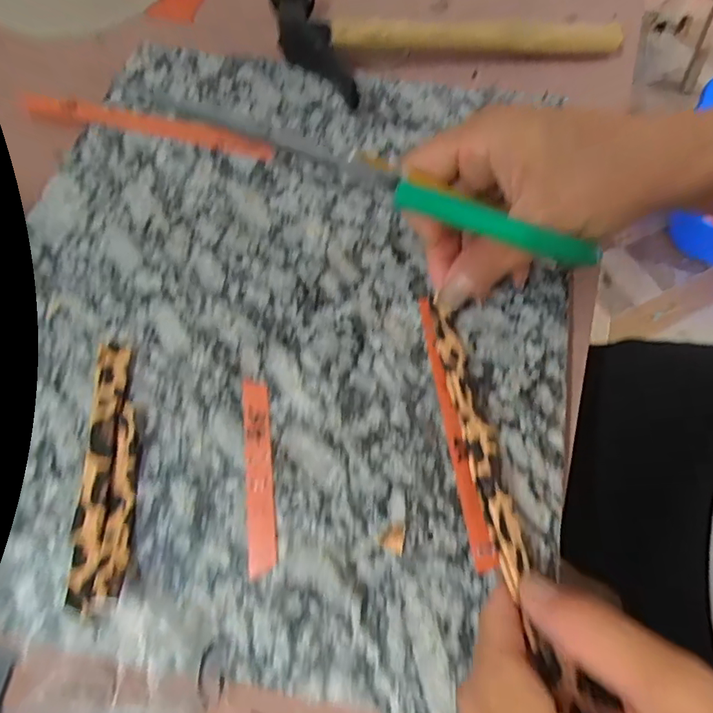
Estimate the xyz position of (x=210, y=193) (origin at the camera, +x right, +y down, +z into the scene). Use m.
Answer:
(-0.086, -0.096, 0.297)

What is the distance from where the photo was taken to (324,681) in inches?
7.53

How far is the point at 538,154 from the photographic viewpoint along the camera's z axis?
0.671ft

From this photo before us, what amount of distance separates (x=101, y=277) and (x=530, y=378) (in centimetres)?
22.9

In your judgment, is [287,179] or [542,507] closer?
[542,507]

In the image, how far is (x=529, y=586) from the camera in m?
0.184

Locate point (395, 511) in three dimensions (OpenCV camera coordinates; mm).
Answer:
(17, 67, 218)

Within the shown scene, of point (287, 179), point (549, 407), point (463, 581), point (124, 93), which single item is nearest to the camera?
point (463, 581)

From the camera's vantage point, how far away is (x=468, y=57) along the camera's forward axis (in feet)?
1.182

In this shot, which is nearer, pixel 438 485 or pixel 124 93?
pixel 438 485

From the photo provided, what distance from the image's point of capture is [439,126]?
0.320 metres

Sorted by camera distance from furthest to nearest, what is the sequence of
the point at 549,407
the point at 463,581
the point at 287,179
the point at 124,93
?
the point at 124,93 > the point at 287,179 > the point at 549,407 > the point at 463,581

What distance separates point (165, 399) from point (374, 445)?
0.335ft

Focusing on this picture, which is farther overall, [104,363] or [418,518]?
[104,363]

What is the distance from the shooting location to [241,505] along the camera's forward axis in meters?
0.220

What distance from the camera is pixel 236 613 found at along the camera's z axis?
0.201m

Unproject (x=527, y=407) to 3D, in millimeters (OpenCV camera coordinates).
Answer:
(81, 24, 239)

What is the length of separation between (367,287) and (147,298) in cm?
11.6

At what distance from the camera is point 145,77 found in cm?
34.4

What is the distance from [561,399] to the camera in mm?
240

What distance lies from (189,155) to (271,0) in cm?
16.6

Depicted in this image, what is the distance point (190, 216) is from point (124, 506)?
16.2cm

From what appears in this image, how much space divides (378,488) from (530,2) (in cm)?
43.2
